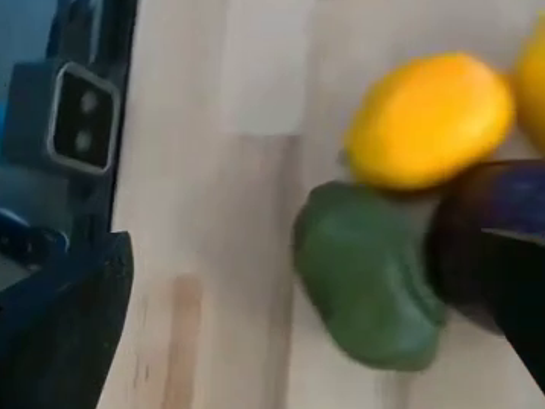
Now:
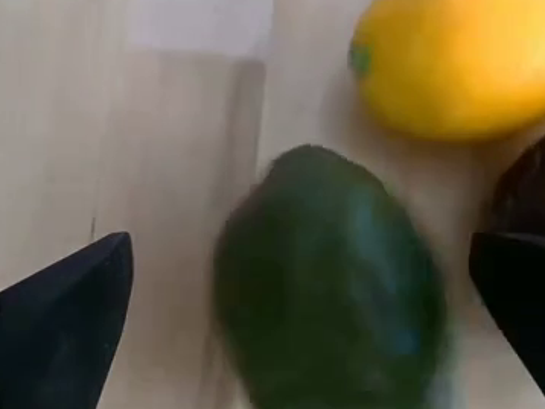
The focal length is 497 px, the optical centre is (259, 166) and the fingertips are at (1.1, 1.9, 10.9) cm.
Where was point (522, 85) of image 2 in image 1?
[437, 158]
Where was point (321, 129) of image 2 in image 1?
[339, 172]
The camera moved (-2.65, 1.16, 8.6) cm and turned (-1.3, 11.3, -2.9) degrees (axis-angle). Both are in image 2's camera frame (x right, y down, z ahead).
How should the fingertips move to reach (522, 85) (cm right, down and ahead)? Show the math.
In image 1: (437, 158)
Lens distortion: small
Corrected for the turn = (437, 158) rotated by (1.3, -11.3, 2.9) degrees = (333, 154)
Parallax in x = 333 - 522 = -189 px
Pixels from centre = 333 - 259 = 74 px
Depth = (focal length * move right - pixels from centre * move ahead) / parallax = (497 * (-2.65) - 74 * 8.6) / (-189) = (-1317.05 - 636.4) / (-189) = -1953.45 / (-189) = 10.3 cm
Right of the camera = (x - centre x) * depth / focal length = (522 - 259) * 10.3 / 497 = 5.5 cm
Down from the camera = (y - centre y) * depth / focal length = (85 - 166) * 10.3 / 497 = -1.7 cm
Offset = (right, down, depth) - fingertips = (5.5, -1.7, 10.3) - (1.1, 1.9, 10.9) = (4.4, -3.6, -0.6) cm
Between the fingers? no
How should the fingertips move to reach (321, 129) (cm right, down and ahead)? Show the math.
In image 1: (339, 172)
Lens distortion: small
Corrected for the turn = (339, 172) rotated by (1.3, -11.3, 2.9) degrees = (240, 162)
Parallax in x = 240 - 321 = -81 px
Pixels from centre = 240 - 259 = -19 px
Depth = (focal length * move right - pixels from centre * move ahead) / parallax = (497 * (-2.65) - (-19) * 8.6) / (-81) = (-1317.05 - (-163.4)) / (-81) = -1153.65 / (-81) = 14.2 cm
Right of the camera = (x - centre x) * depth / focal length = (321 - 259) * 14.2 / 497 = 1.8 cm
Down from the camera = (y - centre y) * depth / focal length = (129 - 166) * 14.2 / 497 = -1.1 cm
Offset = (right, down, depth) - fingertips = (1.8, -1.1, 14.2) - (1.1, 1.9, 10.9) = (0.7, -3.0, 3.3) cm
Between the fingers? no
